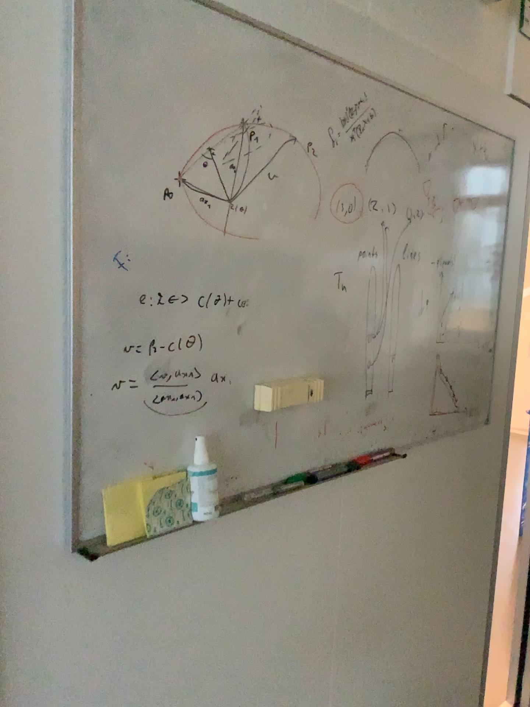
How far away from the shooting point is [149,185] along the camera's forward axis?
0.79m

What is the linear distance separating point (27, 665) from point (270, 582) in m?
0.45

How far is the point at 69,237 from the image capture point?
725 mm

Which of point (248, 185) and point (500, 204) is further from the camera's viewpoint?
point (500, 204)

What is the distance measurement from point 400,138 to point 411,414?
593 millimetres

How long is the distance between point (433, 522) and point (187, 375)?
92 centimetres

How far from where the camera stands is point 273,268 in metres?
0.97

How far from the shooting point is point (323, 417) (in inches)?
43.7

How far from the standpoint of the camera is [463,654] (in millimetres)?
1709

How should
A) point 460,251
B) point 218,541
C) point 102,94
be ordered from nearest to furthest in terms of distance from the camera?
point 102,94 → point 218,541 → point 460,251

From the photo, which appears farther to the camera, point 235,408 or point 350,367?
point 350,367

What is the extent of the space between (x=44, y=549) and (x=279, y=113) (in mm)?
728

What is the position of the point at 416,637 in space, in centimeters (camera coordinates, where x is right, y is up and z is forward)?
(39, -74, 149)

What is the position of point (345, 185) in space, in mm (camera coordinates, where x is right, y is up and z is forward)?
(149, 294, 1076)

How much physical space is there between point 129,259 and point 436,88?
0.86m

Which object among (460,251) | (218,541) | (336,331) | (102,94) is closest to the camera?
(102,94)

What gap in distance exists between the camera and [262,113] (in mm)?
915

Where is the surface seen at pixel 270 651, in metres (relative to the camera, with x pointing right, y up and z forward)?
(0.01, -0.57, 1.10)

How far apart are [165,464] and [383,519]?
651 millimetres

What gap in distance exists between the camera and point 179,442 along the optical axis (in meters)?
0.88

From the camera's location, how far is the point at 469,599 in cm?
169

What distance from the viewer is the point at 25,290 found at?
0.70 m

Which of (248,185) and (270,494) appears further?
(270,494)
